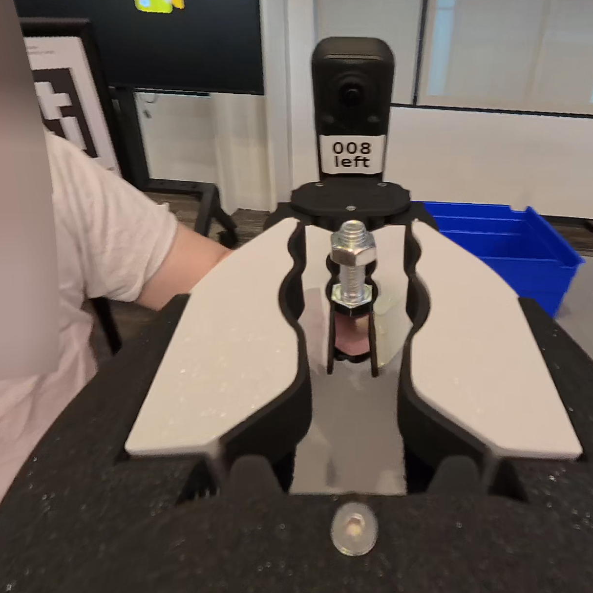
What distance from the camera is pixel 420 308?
3.61 inches

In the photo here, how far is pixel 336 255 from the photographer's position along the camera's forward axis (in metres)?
0.143

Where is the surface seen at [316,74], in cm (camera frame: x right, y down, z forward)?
(1.2, -11.8, 19.6)

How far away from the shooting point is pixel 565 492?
54 millimetres

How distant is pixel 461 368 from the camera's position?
0.239ft

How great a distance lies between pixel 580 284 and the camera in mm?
590

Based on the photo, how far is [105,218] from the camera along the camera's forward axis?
0.425 meters

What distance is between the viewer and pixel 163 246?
1.499ft

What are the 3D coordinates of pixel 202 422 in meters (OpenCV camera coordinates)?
(-0.014, 0.020, 0.071)

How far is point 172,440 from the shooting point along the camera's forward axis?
0.226 feet

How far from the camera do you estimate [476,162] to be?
2.581 metres

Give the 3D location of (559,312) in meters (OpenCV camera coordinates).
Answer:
(0.388, 0.023, 0.530)

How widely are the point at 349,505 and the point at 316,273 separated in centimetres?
12.8
